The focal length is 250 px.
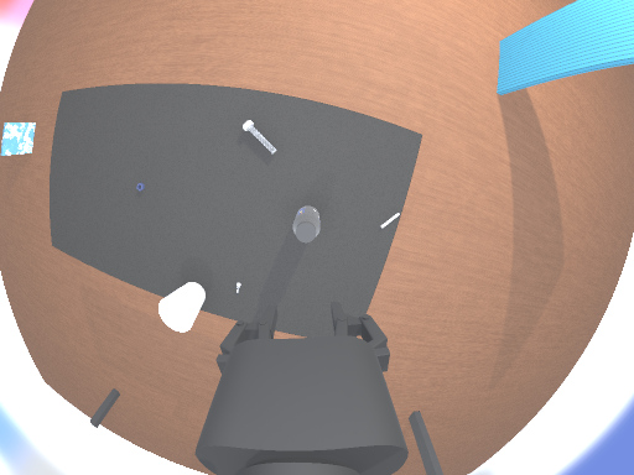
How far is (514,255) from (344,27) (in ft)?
6.049

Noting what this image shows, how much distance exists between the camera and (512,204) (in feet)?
4.211

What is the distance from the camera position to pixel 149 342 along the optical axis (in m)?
1.550

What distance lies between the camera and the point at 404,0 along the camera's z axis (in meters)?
0.938

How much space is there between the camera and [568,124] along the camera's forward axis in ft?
3.598

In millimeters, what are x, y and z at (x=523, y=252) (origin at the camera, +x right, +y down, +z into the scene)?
(1521, 114, 1378)

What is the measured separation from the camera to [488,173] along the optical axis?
123.3 cm

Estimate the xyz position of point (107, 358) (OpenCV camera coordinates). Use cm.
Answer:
(-212.5, 122.2, 164.7)

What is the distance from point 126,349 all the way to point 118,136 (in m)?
2.102

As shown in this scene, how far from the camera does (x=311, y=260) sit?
1.652 feet

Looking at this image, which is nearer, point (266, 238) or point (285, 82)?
point (266, 238)

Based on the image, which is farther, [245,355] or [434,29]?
[434,29]

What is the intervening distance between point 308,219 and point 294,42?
4.015 ft

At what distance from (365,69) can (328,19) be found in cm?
38.9

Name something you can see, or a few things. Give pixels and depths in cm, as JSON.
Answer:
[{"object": "bolt", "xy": [258, 135], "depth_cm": 42.2}, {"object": "bottle", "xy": [306, 226], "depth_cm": 35.7}, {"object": "cup", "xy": [177, 312], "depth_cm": 47.6}]

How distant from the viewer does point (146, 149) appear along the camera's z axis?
0.433 m

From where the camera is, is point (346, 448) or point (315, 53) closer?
point (346, 448)

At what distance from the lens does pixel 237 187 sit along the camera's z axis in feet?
1.515
